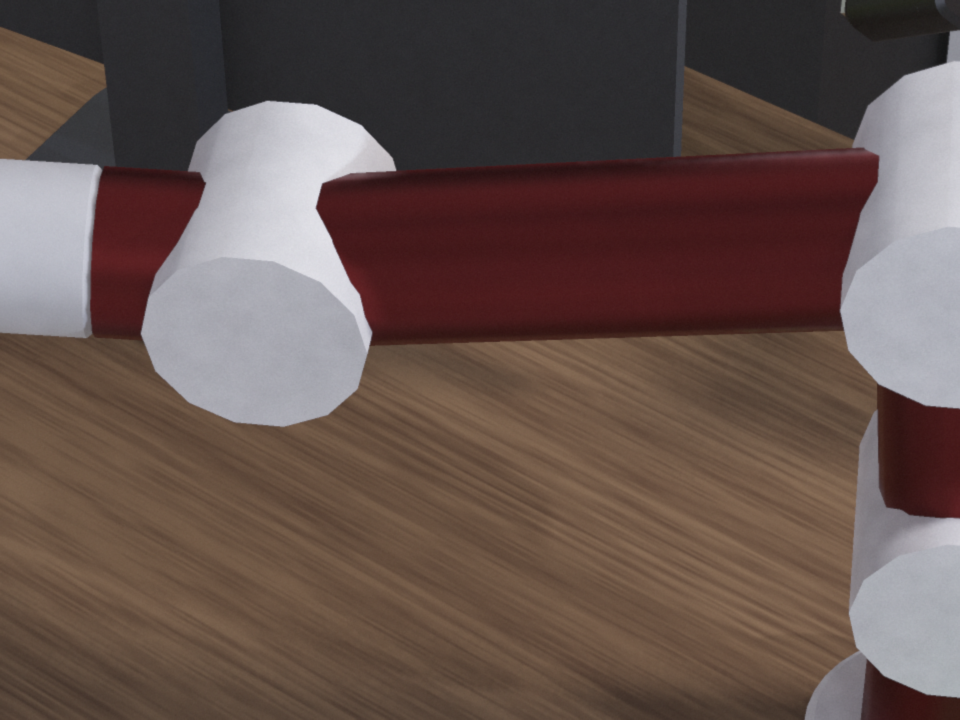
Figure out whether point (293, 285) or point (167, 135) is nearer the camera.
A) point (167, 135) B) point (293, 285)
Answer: B
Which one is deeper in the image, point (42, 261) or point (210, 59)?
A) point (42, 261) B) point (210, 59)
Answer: B
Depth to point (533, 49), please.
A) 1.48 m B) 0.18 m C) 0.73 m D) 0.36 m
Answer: A
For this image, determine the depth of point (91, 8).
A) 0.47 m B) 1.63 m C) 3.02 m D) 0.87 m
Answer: B
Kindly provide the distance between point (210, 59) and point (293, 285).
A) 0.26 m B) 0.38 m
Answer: B
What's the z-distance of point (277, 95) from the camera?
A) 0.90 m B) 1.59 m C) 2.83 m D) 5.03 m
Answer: B
